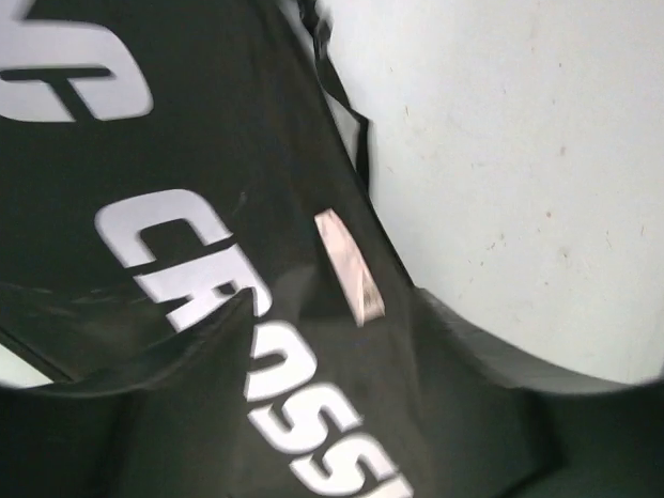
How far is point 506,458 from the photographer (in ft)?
0.21

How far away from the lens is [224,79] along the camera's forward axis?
237mm

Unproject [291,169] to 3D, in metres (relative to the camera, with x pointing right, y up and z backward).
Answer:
(-0.024, 0.047, -0.249)

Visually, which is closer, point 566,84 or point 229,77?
point 229,77

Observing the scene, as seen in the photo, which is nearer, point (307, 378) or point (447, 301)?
point (307, 378)

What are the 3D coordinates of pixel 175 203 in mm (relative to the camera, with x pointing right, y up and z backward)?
(-86, 25, -230)

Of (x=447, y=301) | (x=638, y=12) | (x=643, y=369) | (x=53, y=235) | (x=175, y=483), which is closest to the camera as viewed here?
(x=175, y=483)

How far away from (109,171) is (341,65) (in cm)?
15.0

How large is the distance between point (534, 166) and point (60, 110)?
30.7 centimetres

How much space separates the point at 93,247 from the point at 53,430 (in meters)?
0.20

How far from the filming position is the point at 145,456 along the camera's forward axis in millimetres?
64

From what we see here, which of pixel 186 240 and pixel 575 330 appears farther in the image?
pixel 575 330

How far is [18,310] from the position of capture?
0.712 ft

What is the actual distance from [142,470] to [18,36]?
0.733ft

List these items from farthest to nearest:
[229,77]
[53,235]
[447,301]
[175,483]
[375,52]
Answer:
[447,301]
[375,52]
[229,77]
[53,235]
[175,483]

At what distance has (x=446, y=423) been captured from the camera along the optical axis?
0.325 feet

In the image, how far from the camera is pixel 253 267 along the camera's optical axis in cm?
24.7

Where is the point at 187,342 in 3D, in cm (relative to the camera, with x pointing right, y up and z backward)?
(-3.3, -2.2, -9.6)

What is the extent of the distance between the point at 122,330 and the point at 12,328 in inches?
2.04

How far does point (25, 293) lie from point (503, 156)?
0.31 m

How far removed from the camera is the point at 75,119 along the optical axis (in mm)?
208

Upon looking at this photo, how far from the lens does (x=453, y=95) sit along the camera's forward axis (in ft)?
0.95

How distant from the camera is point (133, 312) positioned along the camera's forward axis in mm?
234
